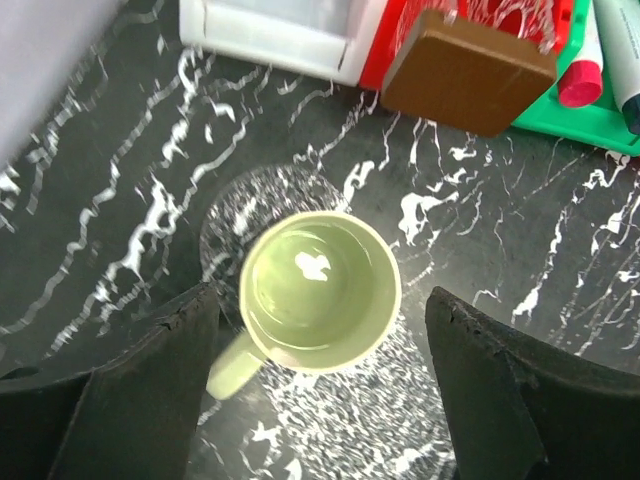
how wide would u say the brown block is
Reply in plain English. For the brown block, the width is 0.08 m.
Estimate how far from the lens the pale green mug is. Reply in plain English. The camera is separated from the pale green mug by 0.28 m.
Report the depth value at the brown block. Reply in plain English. From the viewpoint of this photo, the brown block is 0.22 m away.
